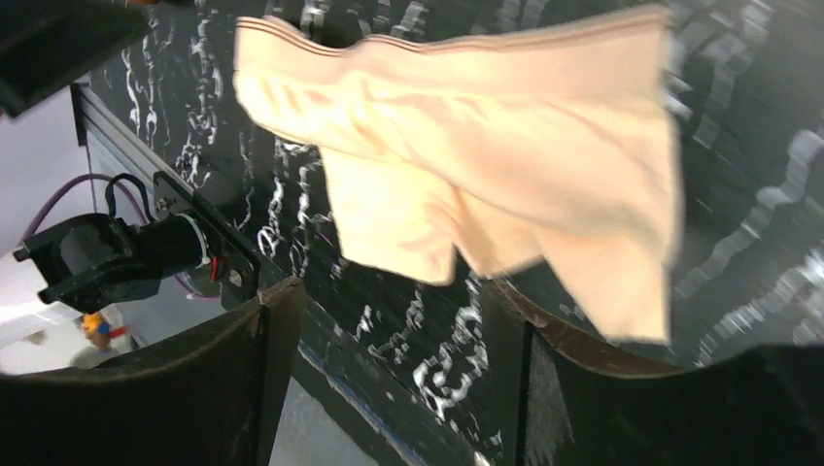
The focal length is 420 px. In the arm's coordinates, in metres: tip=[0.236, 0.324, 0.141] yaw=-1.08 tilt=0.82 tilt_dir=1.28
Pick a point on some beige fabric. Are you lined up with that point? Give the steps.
Beige fabric: at (493, 138)
Going straight down, the gripper lands at: (520, 215)
Gap right in the picture ≈ -0.011 m
Gap up in the picture ≈ 0.043 m
Picture right, in the arm's axes = (cos(yaw), sin(yaw)) = (cos(-1.08), sin(-1.08)) = (0.471, -0.882)
Picture up, in the arm's axes = (-sin(yaw), cos(yaw)) = (0.882, 0.471)
Move = gap right × picture right + gap up × picture up = -0.011 × (0.471, -0.882) + 0.043 × (0.882, 0.471) = (0.033, 0.030) m
Goal = tip + move = (0.236, 0.324) + (0.033, 0.030) = (0.269, 0.354) m
Distance to move = √(0.033² + 0.030²) = 0.045 m
Lined up (within 0.02 m)? 0.045 ≥ 0.02, so no
